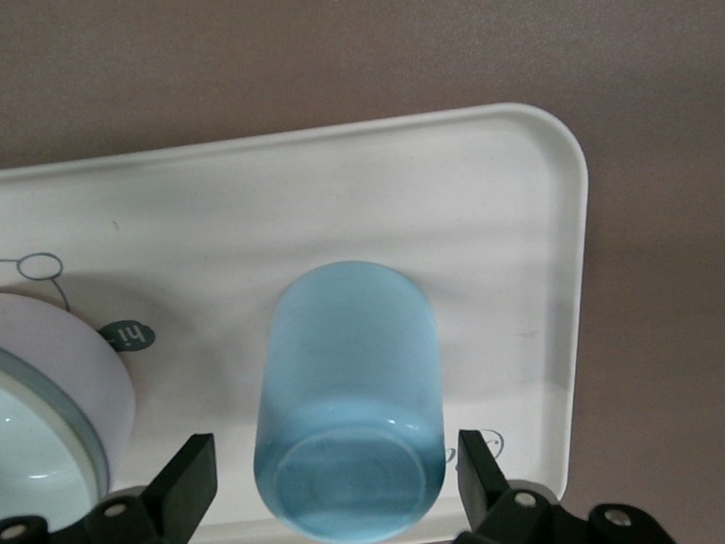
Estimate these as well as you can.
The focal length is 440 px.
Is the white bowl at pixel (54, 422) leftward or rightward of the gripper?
left

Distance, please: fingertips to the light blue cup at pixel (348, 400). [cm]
5.4

